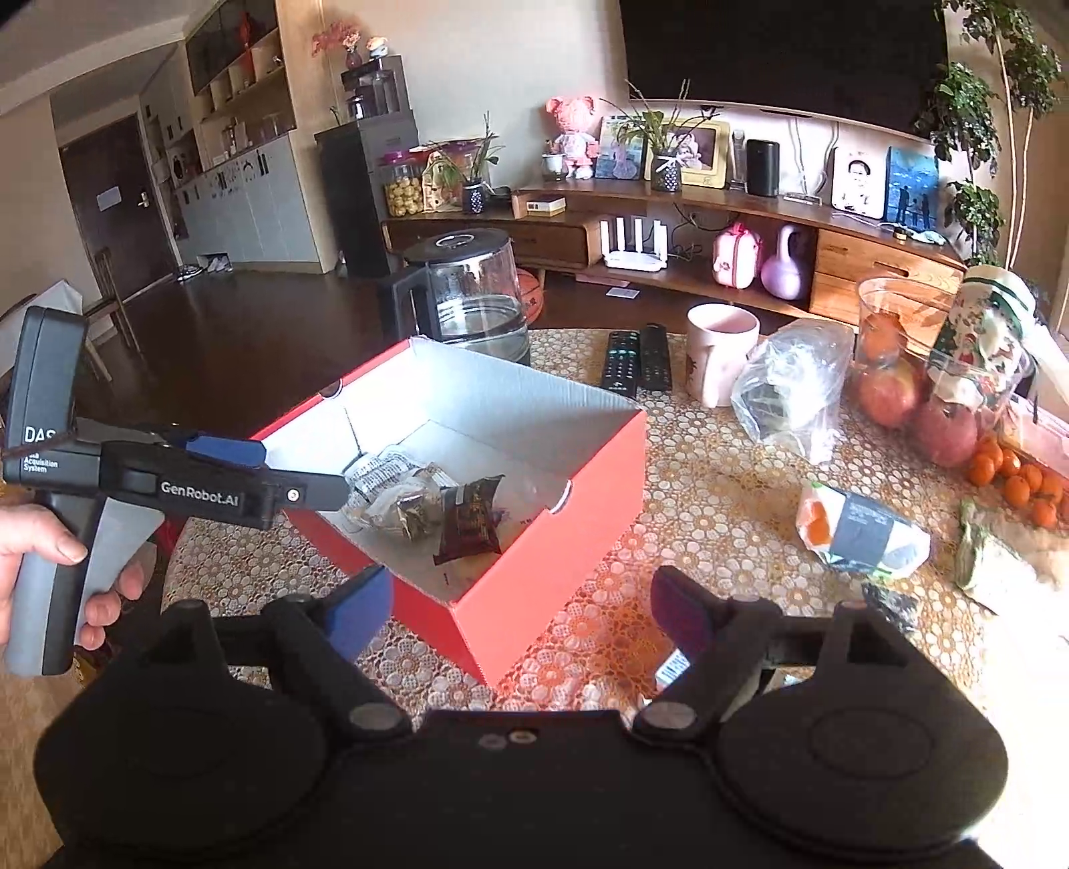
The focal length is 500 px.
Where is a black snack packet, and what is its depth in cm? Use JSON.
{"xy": [469, 532], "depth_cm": 35.4}
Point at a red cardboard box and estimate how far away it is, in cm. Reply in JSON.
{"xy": [566, 444], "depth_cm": 44.5}
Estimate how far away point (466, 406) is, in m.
0.515
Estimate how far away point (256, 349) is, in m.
2.188
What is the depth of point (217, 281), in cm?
349.1
